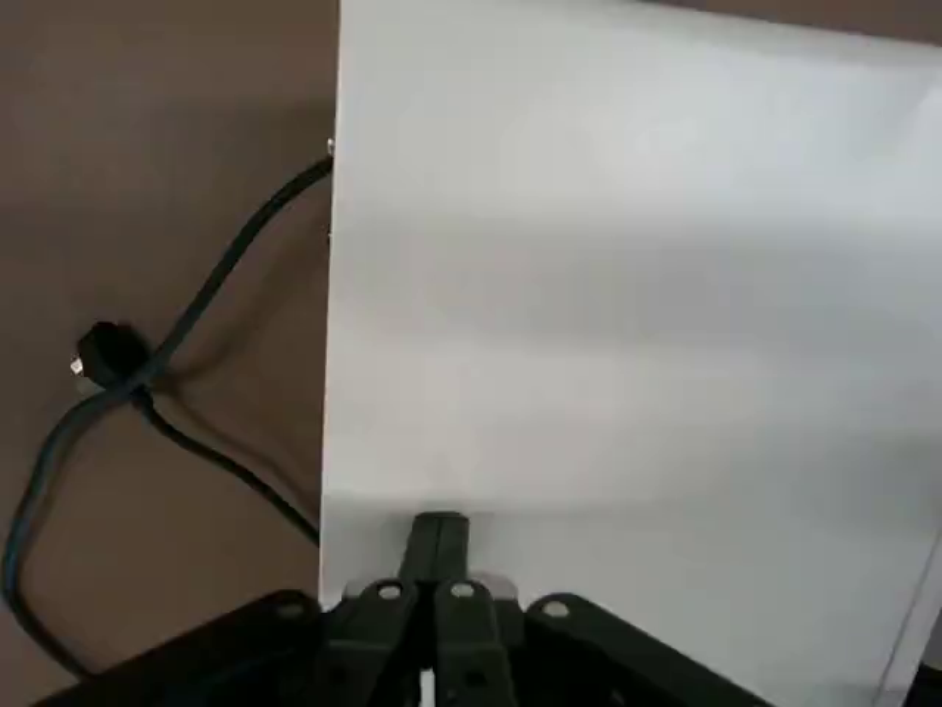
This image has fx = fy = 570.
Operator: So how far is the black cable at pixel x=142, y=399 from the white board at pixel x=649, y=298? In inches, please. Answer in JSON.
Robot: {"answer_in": 12.0}
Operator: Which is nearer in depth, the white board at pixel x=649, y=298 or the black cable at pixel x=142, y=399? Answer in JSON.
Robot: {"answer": "white board"}
